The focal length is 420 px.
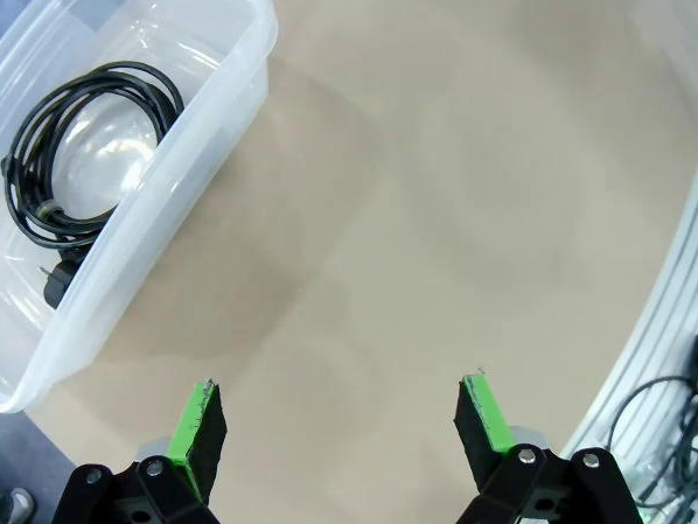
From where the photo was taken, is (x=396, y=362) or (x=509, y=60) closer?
(x=396, y=362)

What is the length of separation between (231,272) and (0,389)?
0.198 metres

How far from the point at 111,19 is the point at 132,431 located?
1.201 ft

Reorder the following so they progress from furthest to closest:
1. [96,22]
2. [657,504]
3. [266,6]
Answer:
[657,504] → [96,22] → [266,6]

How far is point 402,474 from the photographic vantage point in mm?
306

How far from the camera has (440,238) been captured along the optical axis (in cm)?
32.5

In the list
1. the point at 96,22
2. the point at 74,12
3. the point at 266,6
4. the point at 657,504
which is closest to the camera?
the point at 266,6

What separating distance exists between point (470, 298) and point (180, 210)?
232 millimetres

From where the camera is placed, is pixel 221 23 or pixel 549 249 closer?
pixel 221 23

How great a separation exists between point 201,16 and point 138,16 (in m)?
0.096

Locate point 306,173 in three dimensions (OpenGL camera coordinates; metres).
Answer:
(-0.033, 0.070, -0.327)

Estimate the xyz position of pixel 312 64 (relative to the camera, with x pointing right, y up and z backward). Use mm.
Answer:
(-31, 170, -337)

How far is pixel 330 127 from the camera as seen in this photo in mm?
331

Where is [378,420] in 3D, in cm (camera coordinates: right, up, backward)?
(2.3, -12.2, -31.0)

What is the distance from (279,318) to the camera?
0.316 m

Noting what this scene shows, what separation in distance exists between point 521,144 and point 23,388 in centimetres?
41.2

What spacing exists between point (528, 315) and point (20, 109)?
0.467 m

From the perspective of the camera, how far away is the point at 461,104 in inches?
13.22

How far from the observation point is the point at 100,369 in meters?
0.309

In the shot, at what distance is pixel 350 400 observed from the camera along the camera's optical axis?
31.2 centimetres

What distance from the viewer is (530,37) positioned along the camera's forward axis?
345 mm

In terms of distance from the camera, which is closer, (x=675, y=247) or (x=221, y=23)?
(x=221, y=23)

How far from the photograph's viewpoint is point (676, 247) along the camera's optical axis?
47.9cm
